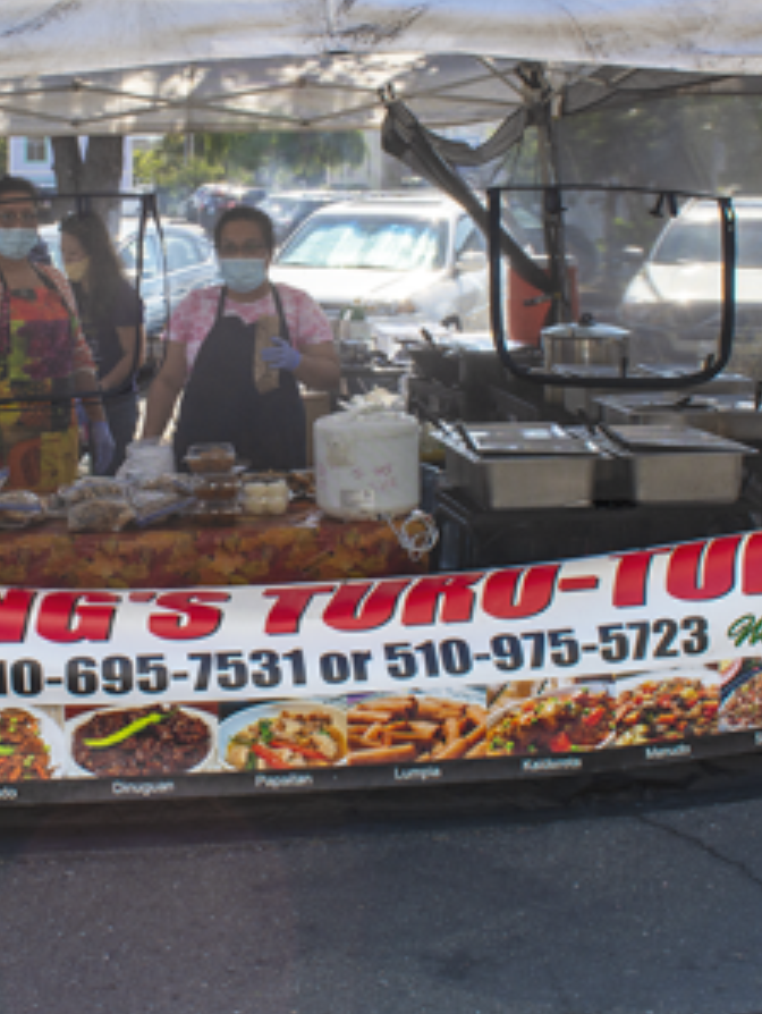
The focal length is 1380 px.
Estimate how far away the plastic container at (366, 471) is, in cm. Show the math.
Edge pixels: (313, 465), (420, 465)
True size: about 31.0 cm
Size in the image = 420 - 313 = 107 px
Distance from the camera = focal length * true size / size in the image = 1380 * 31.0 / 107 = 399.8 cm
